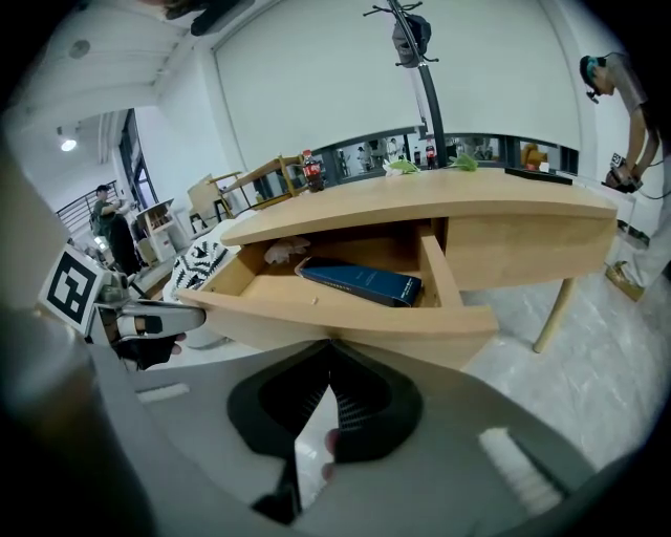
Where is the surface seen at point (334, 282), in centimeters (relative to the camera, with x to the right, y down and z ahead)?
(0.4, 3.1, 22.1)

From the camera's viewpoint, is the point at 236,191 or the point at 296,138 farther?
the point at 236,191

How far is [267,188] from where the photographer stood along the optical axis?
5.562 ft

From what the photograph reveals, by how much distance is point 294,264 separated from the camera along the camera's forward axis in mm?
324

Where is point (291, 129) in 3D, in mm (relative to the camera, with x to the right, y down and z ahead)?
(-344, -1117, 1099)

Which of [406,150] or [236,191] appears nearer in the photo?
[406,150]

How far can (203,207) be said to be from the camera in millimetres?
1590

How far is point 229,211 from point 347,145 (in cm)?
110.8

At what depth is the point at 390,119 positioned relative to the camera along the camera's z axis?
0.874 metres

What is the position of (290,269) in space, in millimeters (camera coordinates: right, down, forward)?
(-84, 17, 313)

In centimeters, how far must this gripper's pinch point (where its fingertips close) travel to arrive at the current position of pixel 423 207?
14.6

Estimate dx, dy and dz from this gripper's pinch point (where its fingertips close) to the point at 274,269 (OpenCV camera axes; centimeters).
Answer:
(-12.1, -3.4, 22.8)

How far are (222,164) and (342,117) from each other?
1211 mm

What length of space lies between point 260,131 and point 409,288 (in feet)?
5.767

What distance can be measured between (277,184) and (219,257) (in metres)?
1.486

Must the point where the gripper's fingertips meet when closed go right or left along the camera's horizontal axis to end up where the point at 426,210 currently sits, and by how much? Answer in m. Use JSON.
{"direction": "right", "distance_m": 0.099}

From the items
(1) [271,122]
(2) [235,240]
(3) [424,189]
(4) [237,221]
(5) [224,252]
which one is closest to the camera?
(3) [424,189]

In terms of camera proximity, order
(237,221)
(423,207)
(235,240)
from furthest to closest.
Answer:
(237,221)
(235,240)
(423,207)

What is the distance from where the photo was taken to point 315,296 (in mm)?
229

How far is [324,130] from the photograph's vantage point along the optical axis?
41.34 inches

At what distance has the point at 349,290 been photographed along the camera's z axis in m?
0.206

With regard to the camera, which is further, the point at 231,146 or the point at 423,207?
the point at 231,146

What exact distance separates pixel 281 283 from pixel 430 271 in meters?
0.241

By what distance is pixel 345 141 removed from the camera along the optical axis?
1.076 m

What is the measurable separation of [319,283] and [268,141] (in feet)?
5.209

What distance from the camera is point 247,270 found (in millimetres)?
315
